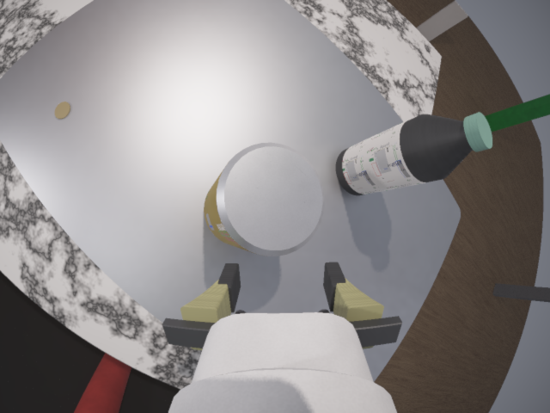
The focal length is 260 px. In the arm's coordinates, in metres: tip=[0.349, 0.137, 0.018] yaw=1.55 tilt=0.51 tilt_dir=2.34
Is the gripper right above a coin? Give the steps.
Coin: pixel (62, 110)
Spot straight below the gripper: (243, 257)
Error right in the picture ~ -0.211 m
Error up in the picture ~ 0.153 m
Picture right, in the arm's axes = (cos(yaw), sin(yaw)) = (cos(1.55), sin(1.55)) = (0.021, 1.000)
Picture up, in the arm's axes = (-sin(yaw), cos(yaw)) = (-1.000, 0.021)
Move = error right * picture right + error up * picture up = -0.211 * (0.021, 1.000) + 0.153 * (-1.000, 0.021) = (-0.157, -0.208) m
New position = tip + move = (0.349, 0.137) + (-0.157, -0.208) = (0.192, -0.071) m
Distance to move = sqrt((-0.157)**2 + (-0.208)**2) = 0.261 m
Lined up (within 0.02 m)? 0.261 >= 0.02, so no
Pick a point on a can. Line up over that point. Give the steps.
Can: pixel (265, 200)
Spot straight below the gripper: (243, 257)
Error right in the picture ~ -0.011 m, ignoring height (the point only appears right of the landing spot because of the viewpoint)
Error up in the picture ~ 0.048 m
Picture right, in the arm's axes = (cos(yaw), sin(yaw)) = (cos(1.55), sin(1.55)) = (0.021, 1.000)
Picture up, in the arm's axes = (-sin(yaw), cos(yaw)) = (-1.000, 0.021)
Move = error right * picture right + error up * picture up = -0.011 * (0.021, 1.000) + 0.048 * (-1.000, 0.021) = (-0.048, -0.010) m
New position = tip + move = (0.349, 0.137) + (-0.048, -0.010) = (0.301, 0.127) m
Distance to move = sqrt((-0.048)**2 + (-0.010)**2) = 0.049 m
Lined up to begin with (within 0.02 m)? 0.049 >= 0.02, so no
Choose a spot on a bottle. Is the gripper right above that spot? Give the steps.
Bottle: pixel (412, 153)
Spot straight below the gripper: (243, 257)
Error right in the picture ~ 0.116 m
Error up in the picture ~ 0.091 m
Picture right, in the arm's axes = (cos(yaw), sin(yaw)) = (cos(1.55), sin(1.55)) = (0.021, 1.000)
Picture up, in the arm's axes = (-sin(yaw), cos(yaw)) = (-1.000, 0.021)
Move = error right * picture right + error up * picture up = 0.116 * (0.021, 1.000) + 0.091 * (-1.000, 0.021) = (-0.089, 0.118) m
New position = tip + move = (0.349, 0.137) + (-0.089, 0.118) = (0.260, 0.255) m
Distance to move = sqrt((-0.089)**2 + 0.118**2) = 0.148 m
Lined up (within 0.02 m)? 0.148 >= 0.02, so no
